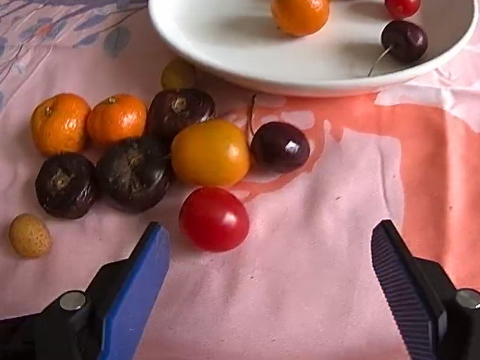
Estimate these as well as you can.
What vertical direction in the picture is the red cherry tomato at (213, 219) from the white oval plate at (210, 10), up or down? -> Down.
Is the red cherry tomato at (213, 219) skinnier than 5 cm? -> Yes.
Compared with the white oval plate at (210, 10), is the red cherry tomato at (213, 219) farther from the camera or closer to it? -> Closer.
